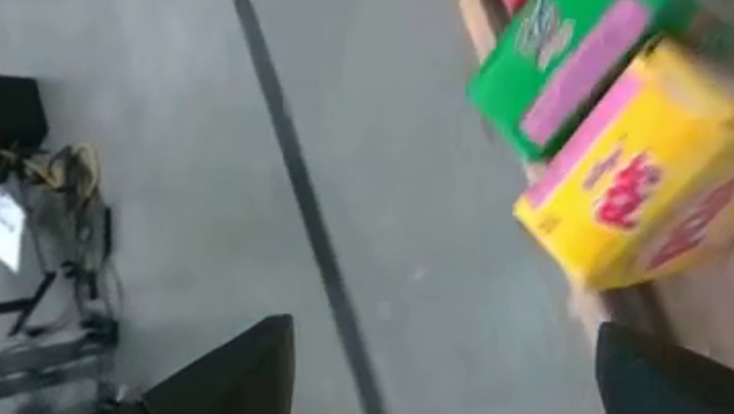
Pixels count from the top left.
Query: I'd like the distance from the camera to point (52, 128). I need it in cm. No need to be exact.
Result: From the lens, point (52, 128) is about 280 centimeters away.
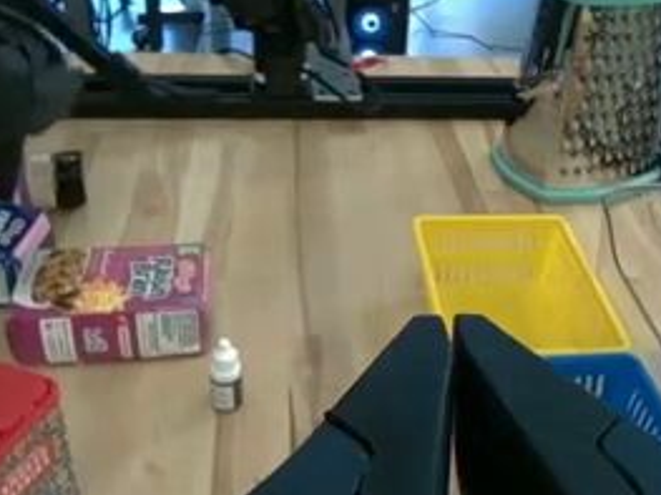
Query: I'd like the distance from the camera to point (152, 81). I need it in cm. No need to be exact.
Result: From the lens, point (152, 81) is about 85 centimeters away.
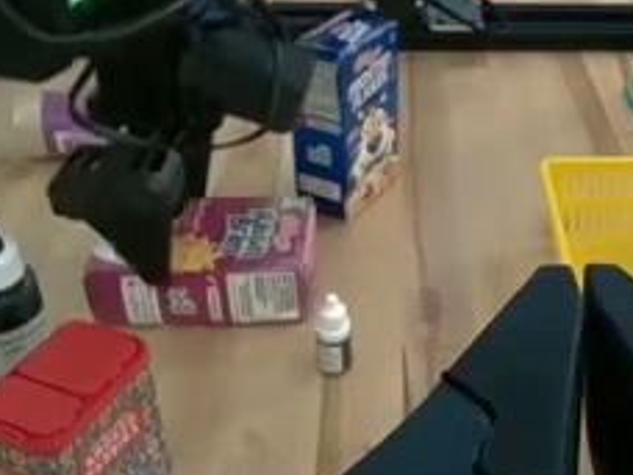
Query: I'd like the distance from the camera to point (601, 148). I need it in cm. No need to be exact.
Result: From the lens, point (601, 148) is about 68 centimeters away.
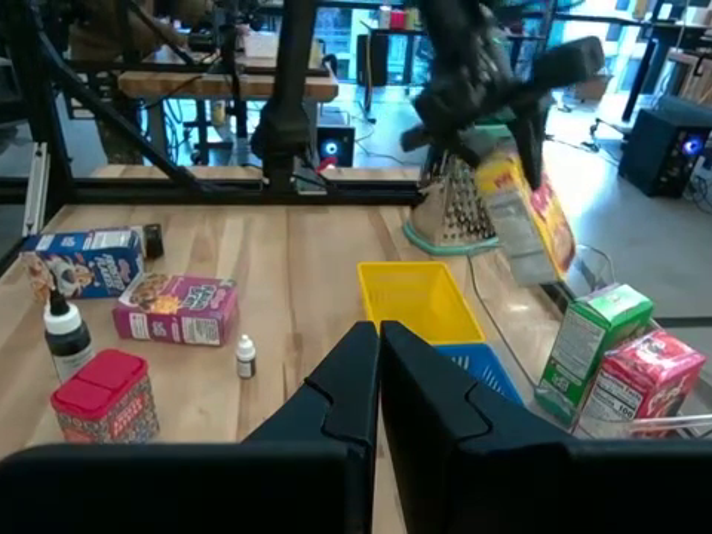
Query: I'd like the distance from the camera to point (521, 206). I need it in cm. No need to be exact.
Result: From the lens, point (521, 206) is about 43 centimeters away.
